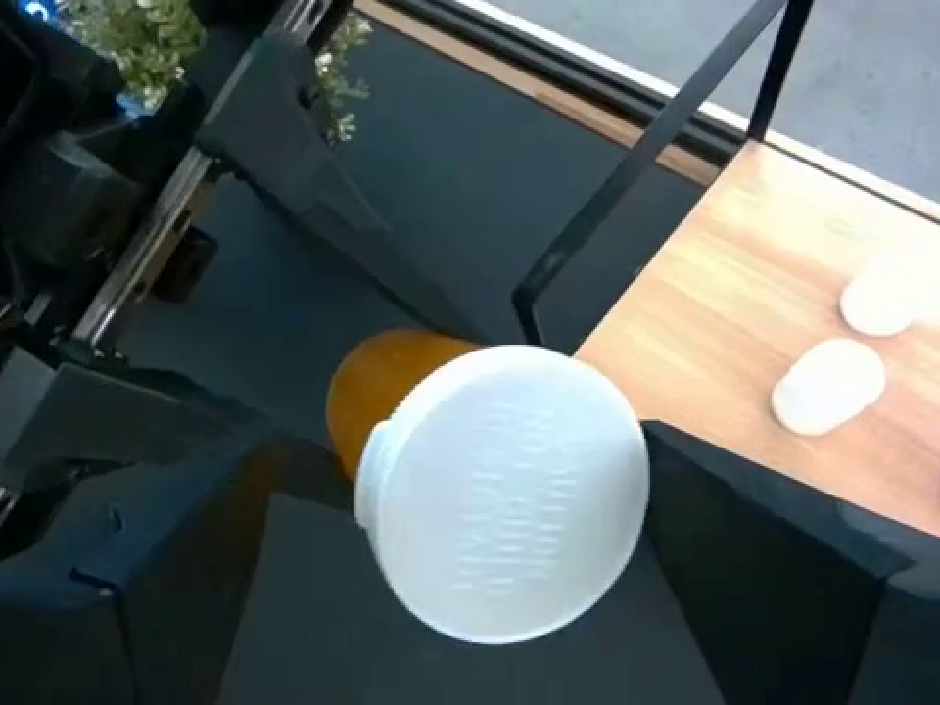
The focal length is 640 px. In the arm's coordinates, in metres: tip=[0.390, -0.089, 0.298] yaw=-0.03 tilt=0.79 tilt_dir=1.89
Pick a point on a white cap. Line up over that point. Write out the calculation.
White cap: pixel (506, 488)
Where the gripper would land: (468, 460)
Gap right in the picture ≈ 0.009 m
Gap up in the picture ≈ -0.008 m
Picture right, in the arm's axes = (cos(yaw), sin(yaw)) = (cos(-0.03), sin(-0.03)) = (1.000, -0.030)
Picture up, in the arm's axes = (-sin(yaw), cos(yaw)) = (0.030, 1.000)
Move = gap right × picture right + gap up × picture up = 0.009 × (1.000, -0.030) + (-0.008) × (0.030, 1.000) = (0.009, -0.008) m
Goal = tip + move = (0.390, -0.089) + (0.009, -0.008) = (0.399, -0.097) m
Distance to move = √(0.009² + (-0.008)²) = 0.012 m
Already lined up (within 0.02 m)? 0.012 < 0.02, so yes
